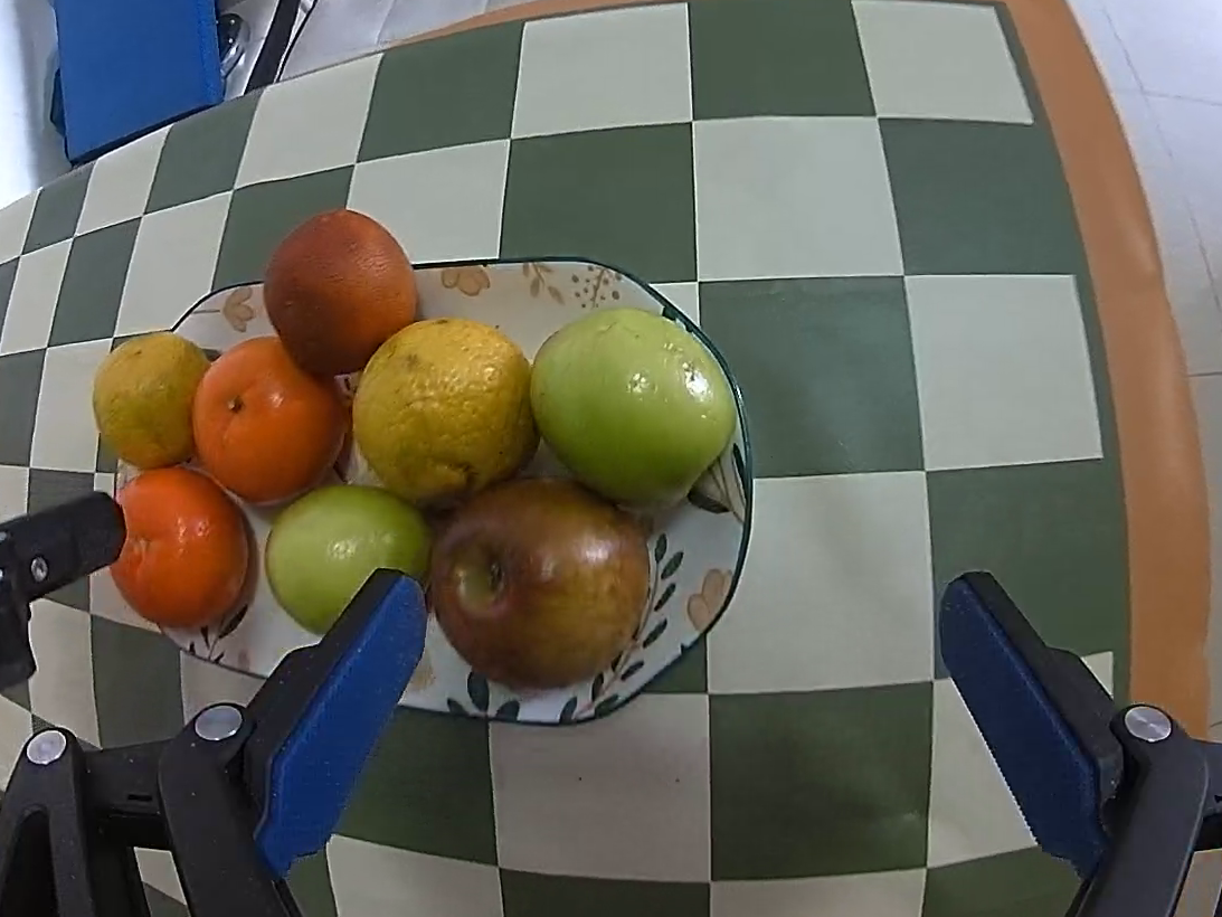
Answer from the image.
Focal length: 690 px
> Which is nearer to bumping into the bottom border of the picture: the green fruit near [631, 402] or the dark red apple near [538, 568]?
the dark red apple
> Picture a shutter sliding up over the image from the bottom. Which gets covered first: the dark red apple or the green fruit near [631, 402]?
the dark red apple
